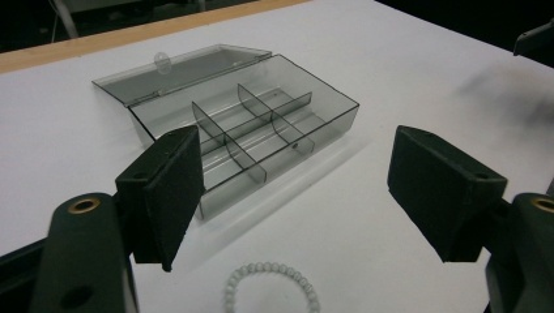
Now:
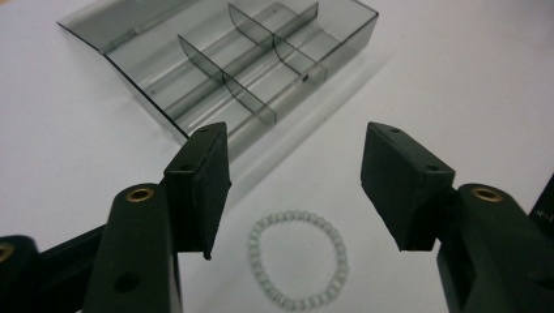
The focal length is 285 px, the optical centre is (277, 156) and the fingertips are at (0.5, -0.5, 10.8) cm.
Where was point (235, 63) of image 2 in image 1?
[237, 128]
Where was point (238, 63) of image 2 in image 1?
[239, 129]
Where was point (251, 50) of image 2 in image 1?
[251, 120]
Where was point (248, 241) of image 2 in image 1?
[225, 288]
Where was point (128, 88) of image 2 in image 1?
[141, 138]
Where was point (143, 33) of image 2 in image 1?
[164, 95]
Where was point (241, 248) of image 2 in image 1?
[217, 294]
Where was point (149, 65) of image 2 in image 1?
[163, 123]
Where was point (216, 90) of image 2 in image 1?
[216, 149]
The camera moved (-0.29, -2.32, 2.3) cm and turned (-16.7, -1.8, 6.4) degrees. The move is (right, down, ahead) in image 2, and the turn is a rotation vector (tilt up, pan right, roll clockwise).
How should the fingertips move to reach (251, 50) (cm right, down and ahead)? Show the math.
In image 1: (251, 120)
Lens distortion: small, but the parallax is too slight for a reliable depth
Depth by eye ≈ 24.7 cm
Right of the camera = (x - centre x) × depth / focal length = (251 - 277) × 24.7 / 285 = -2.3 cm
Down from the camera = (y - centre y) × depth / focal length = (50 - 156) × 24.7 / 285 = -9.2 cm
Offset = (right, down, depth) - fingertips = (-2.3, -9.2, 24.7) - (0.5, -0.5, 10.8) = (-2.8, -8.7, 13.9) cm
Between the fingers? no
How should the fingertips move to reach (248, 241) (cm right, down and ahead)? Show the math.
In image 1: (225, 288)
Lens distortion: small
Without the rotation = (225, 288) rotated by (16.7, 1.8, -6.4) degrees = (248, 201)
Shift in y = 201 - 241 = -40 px
Pixels from centre = 201 - 156 = 45 px
Depth = (focal length × move down - pixels from centre × move ahead) / shift = (285 × (-2.32) - 45 × 2.3) / (-40) = (-661.2 - 103.5) / (-40) = -764.7 / (-40) = 19.1 cm
Right of the camera = (x - centre x) × depth / focal length = (248 - 277) × 19.1 / 285 = -1.9 cm
Down from the camera = (y - centre y) × depth / focal length = (241 - 156) × 19.1 / 285 = 5.7 cm
Offset = (right, down, depth) - fingertips = (-1.9, 5.7, 19.1) - (0.5, -0.5, 10.8) = (-2.4, 6.2, 8.3) cm
Between the fingers? no
